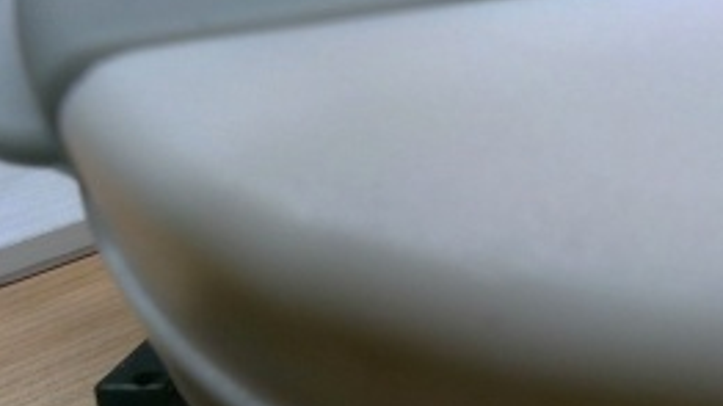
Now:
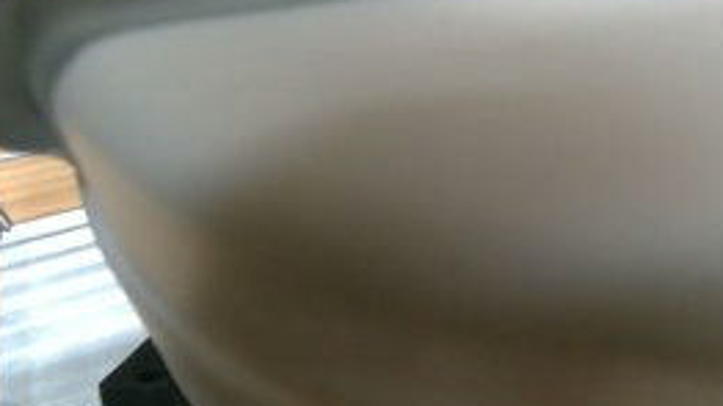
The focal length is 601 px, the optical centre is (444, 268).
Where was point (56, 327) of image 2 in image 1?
out of view
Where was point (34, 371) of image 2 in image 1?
out of view
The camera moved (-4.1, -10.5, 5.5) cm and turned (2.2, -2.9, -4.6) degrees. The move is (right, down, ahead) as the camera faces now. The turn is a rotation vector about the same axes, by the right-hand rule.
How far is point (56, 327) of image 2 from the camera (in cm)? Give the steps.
Match in image 1: out of view, so can't triangulate
Depth ≈ 15.3 cm
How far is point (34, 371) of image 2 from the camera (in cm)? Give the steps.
Match in image 1: out of view, so can't triangulate
Depth ≈ 14.6 cm
